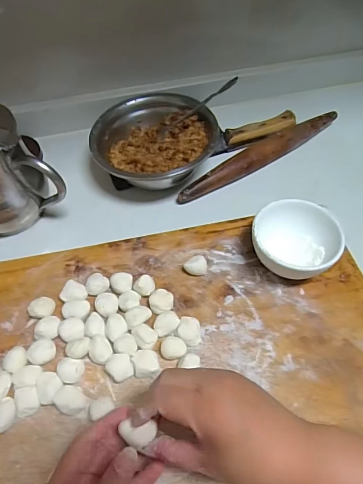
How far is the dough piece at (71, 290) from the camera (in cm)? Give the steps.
Opposite edges: (59, 294), (87, 294)
True size ≈ 3.2 cm
Size in pixels = 87 − 59 = 28 px
Focal length ≈ 380 px
Depth = focal length × true size ÷ size in pixels = 380 × 3.2 ÷ 28 = 43.4 cm
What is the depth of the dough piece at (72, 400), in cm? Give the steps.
Opposite edges: (53, 401), (86, 401)
True size ≈ 3.2 cm
Size in pixels = 86 − 53 = 33 px
Depth = focal length × true size ÷ size in pixels = 380 × 3.2 ÷ 33 = 36.8 cm
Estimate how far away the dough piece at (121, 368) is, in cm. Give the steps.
Opposite edges: (104, 368), (133, 368)
True size ≈ 2.8 cm
Size in pixels = 133 − 104 = 29 px
Depth = focal length × true size ÷ size in pixels = 380 × 2.8 ÷ 29 = 36.7 cm
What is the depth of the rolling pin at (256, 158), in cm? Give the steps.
Opposite edges: (178, 194), (337, 115)
True size ≈ 26.4 cm
Size in pixels = √((337 − 178)² + (194 − 115)²) = 178 px
Depth = focal length × true size ÷ size in pixels = 380 × 26.4 ÷ 178 = 56.4 cm
